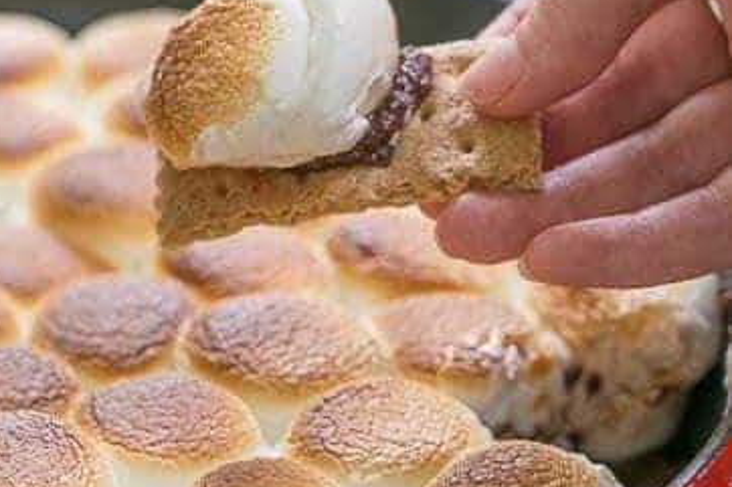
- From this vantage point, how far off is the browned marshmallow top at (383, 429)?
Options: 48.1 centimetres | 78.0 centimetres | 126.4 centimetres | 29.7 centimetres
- 48.1 centimetres
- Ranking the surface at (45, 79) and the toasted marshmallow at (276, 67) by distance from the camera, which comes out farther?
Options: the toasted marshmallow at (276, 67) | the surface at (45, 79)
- the surface at (45, 79)
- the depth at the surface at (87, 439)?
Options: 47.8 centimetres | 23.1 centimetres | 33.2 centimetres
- 47.8 centimetres
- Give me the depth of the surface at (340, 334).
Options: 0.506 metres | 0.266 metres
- 0.506 metres
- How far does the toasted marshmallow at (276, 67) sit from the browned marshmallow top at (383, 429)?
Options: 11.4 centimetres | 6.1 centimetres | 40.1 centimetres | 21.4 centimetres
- 6.1 centimetres
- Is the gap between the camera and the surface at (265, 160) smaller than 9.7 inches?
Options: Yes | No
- No
